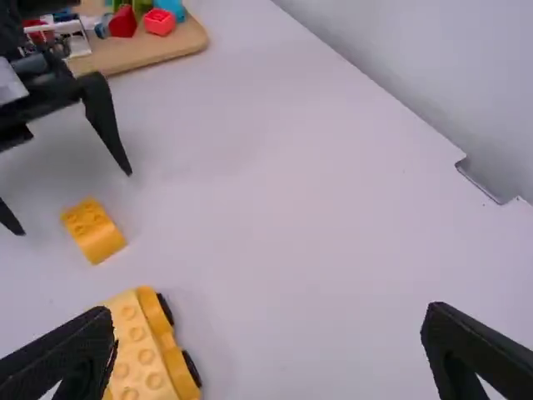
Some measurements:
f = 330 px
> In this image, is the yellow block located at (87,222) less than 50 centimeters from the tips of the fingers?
Yep.
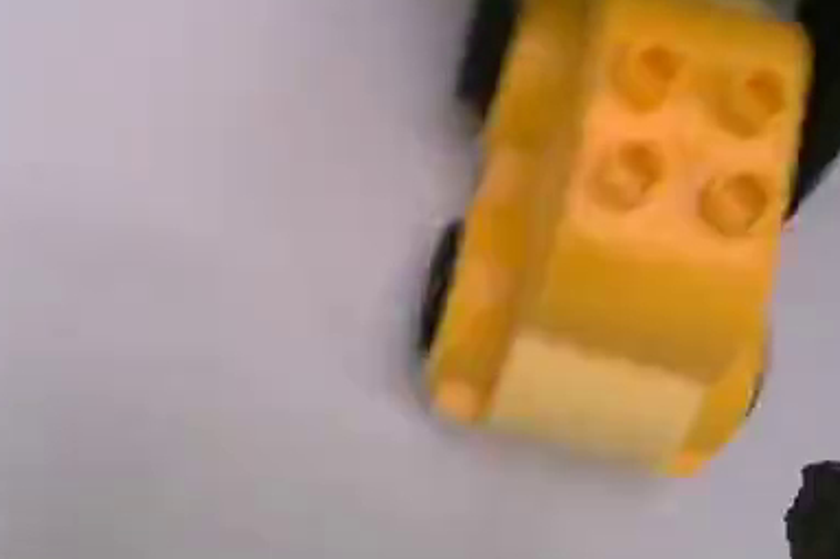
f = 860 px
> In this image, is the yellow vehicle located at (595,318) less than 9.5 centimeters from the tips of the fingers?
Yep.
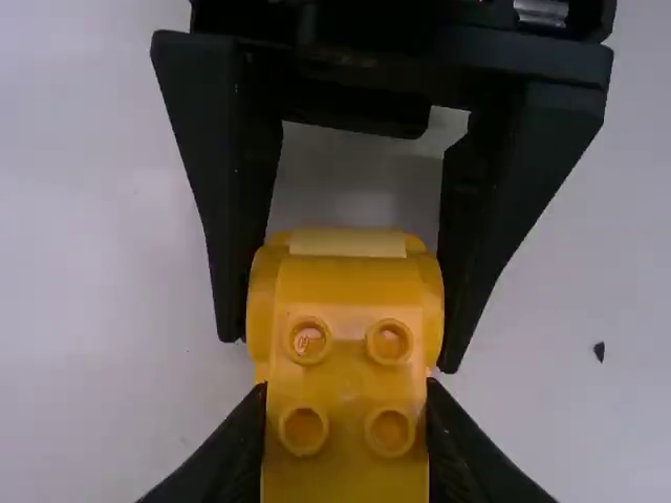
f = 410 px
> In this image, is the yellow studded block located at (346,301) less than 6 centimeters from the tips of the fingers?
Yep.
